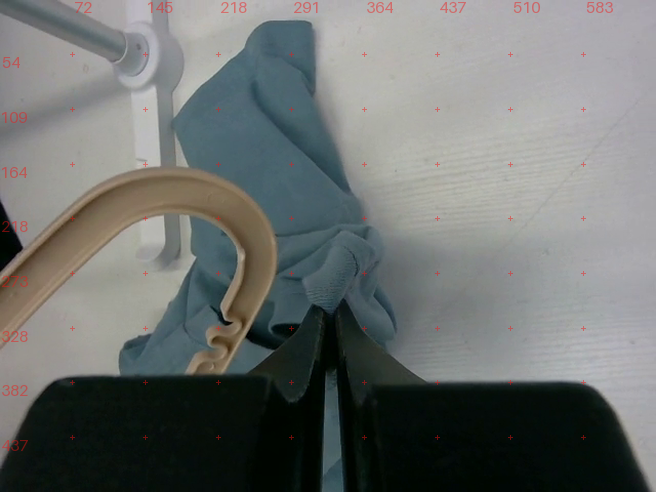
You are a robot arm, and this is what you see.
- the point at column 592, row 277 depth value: 26.2 centimeters
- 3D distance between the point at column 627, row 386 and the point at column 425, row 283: 14.4 centimeters
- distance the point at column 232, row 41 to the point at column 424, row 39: 16.5 centimeters
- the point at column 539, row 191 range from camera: 27.0 centimeters
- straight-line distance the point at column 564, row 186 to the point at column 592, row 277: 6.3 centimeters
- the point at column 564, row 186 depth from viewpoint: 26.4 centimeters
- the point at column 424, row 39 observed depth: 28.9 centimeters
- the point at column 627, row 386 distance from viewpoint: 25.8 centimeters
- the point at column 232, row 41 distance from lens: 34.3 centimeters
